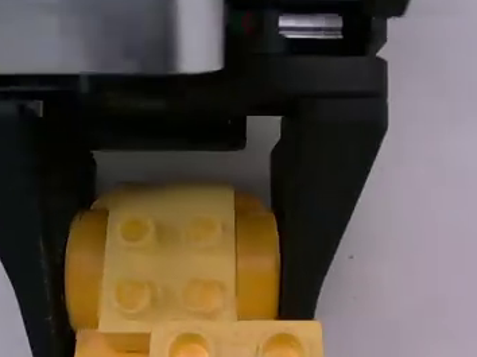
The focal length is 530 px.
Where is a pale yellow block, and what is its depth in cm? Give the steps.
Pixel: (171, 235)
Endpoints: (104, 268), (235, 268)
Size in the image = 235 - 104 = 131 px
True size: about 3.2 cm
Distance from the camera = focal length * true size / size in the image = 530 * 3.2 / 131 = 12.9 cm
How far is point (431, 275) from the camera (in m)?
0.177
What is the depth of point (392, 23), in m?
0.231
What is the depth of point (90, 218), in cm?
14.0
